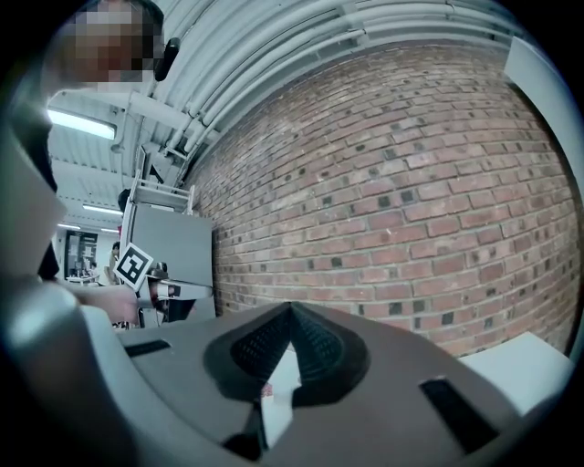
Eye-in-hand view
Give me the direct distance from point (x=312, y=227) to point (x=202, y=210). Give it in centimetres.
Around 119.8 centimetres.
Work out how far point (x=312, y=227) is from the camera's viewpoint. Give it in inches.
Close to 21.5 inches.
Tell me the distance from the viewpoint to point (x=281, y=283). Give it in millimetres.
About 596 millimetres.
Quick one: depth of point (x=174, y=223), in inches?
That's 26.2 inches.
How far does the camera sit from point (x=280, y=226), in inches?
Point (x=280, y=226) sits about 25.0 inches away.
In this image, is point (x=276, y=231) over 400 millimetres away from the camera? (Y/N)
Y
